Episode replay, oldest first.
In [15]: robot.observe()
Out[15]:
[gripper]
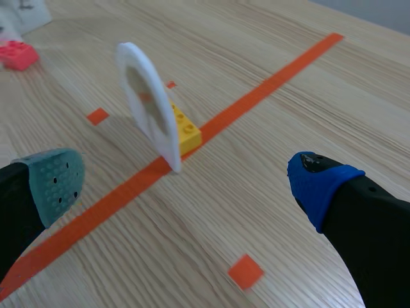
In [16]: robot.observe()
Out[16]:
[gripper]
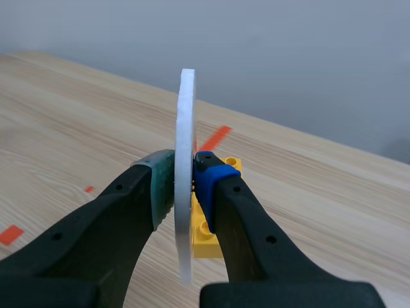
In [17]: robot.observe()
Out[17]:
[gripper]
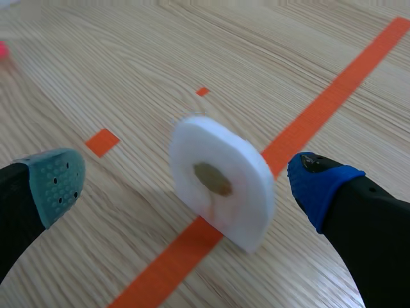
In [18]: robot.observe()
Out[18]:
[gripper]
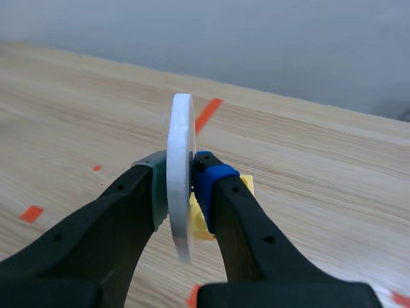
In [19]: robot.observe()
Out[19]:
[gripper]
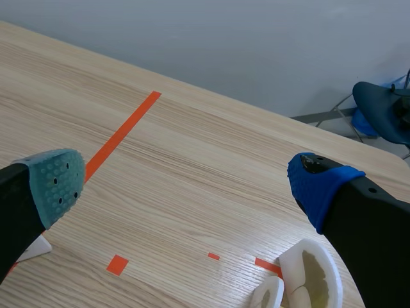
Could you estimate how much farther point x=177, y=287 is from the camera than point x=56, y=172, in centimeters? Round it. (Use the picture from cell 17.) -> By about 4 cm.
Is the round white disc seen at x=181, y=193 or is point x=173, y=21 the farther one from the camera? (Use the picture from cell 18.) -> Point x=173, y=21 is further away.
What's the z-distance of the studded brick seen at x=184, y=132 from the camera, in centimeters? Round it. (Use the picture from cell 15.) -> 24 cm or so.
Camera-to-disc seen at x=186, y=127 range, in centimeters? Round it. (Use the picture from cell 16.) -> 9 cm, roughly.
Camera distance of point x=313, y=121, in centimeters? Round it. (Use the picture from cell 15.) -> The camera is 26 cm from point x=313, y=121.
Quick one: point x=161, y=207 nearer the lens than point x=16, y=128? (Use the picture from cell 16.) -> yes
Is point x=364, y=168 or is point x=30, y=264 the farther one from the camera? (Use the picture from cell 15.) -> Point x=364, y=168, it's more distant.
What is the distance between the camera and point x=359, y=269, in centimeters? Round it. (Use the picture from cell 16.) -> Looks like 25 cm.
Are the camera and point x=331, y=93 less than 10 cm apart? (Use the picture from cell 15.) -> no
